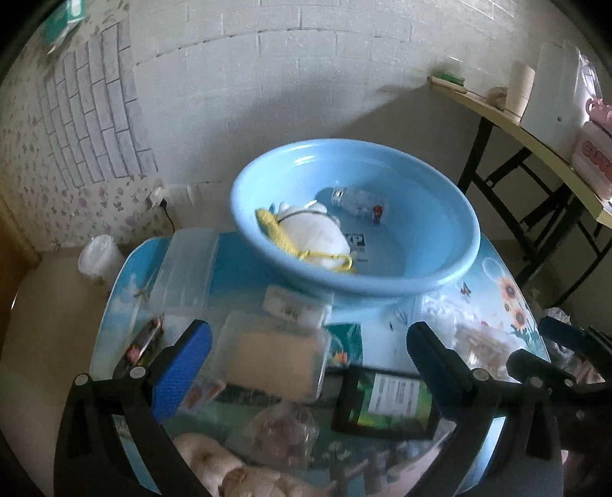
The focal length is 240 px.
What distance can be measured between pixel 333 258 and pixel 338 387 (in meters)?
0.11

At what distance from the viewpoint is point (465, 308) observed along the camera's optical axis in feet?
0.69

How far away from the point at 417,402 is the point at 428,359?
0.11m

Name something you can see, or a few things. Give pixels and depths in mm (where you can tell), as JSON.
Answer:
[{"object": "clear plastic box", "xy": [275, 355]}, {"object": "zip bag", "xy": [183, 267], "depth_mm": 228}, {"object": "light blue basin", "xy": [451, 275], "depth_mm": 147}, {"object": "small white box", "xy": [294, 306], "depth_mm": 170}, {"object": "folding table", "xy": [541, 147]}, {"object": "dark green packet", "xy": [386, 401], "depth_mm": 150}]

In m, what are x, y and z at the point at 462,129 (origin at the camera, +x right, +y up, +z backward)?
(0.513, 0.416, -0.565)

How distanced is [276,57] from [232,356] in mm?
644

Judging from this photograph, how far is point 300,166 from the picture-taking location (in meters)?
0.29

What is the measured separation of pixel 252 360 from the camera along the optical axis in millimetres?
165

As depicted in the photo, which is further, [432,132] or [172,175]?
[172,175]

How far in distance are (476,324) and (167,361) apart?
237 millimetres

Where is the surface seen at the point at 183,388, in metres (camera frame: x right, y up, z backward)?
(-0.048, -0.051, -0.071)

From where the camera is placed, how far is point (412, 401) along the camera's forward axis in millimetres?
147

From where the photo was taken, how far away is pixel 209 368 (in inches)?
6.35

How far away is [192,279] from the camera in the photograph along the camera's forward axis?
218mm

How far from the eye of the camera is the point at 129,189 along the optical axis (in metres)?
0.69

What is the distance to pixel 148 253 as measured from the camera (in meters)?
0.28

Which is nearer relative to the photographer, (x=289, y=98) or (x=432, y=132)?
(x=289, y=98)

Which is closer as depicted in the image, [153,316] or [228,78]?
[153,316]
